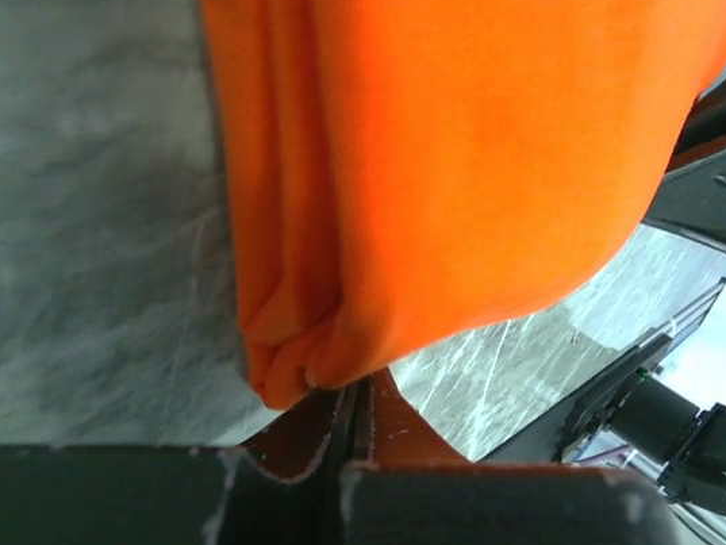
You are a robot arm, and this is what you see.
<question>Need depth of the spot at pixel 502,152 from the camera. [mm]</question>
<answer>106 millimeters</answer>
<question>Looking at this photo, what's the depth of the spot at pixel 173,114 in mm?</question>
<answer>89 millimeters</answer>
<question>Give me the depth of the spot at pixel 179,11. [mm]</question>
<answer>82 millimeters</answer>
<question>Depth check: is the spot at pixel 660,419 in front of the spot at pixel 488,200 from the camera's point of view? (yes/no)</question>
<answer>no</answer>
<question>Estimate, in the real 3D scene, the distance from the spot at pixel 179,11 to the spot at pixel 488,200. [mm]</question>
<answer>64 millimeters</answer>
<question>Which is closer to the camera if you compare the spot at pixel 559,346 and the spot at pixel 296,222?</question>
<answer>the spot at pixel 296,222</answer>
